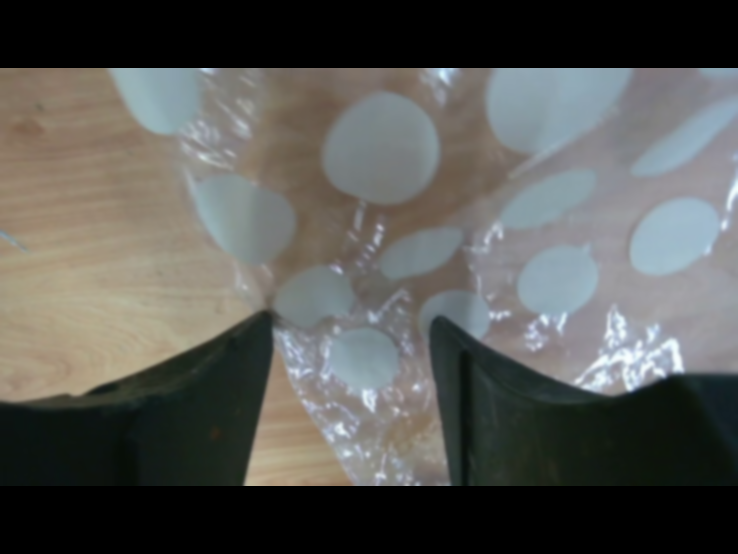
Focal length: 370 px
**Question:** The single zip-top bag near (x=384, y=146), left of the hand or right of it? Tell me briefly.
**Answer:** Easy: right.

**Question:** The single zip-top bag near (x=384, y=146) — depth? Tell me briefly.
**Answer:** Depth: 11.9 cm.

